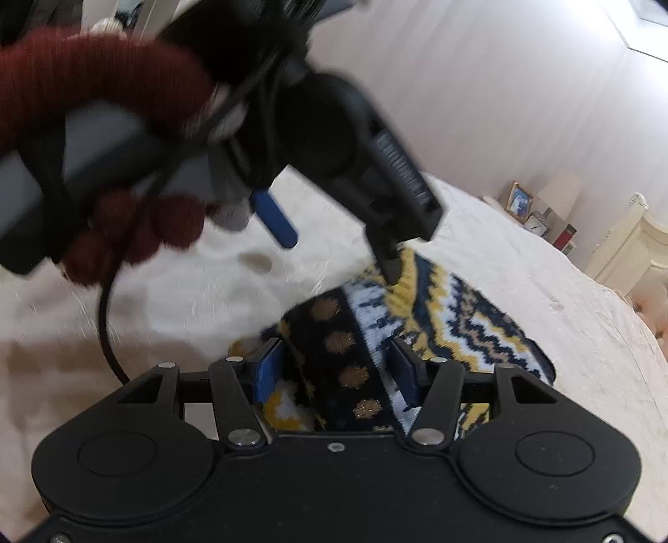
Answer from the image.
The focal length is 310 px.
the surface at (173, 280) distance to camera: 191 millimeters
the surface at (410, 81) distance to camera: 992 millimeters
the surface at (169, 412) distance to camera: 61 millimeters
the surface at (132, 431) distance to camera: 50 millimeters
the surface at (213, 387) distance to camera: 76 millimeters
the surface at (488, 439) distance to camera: 53 millimeters
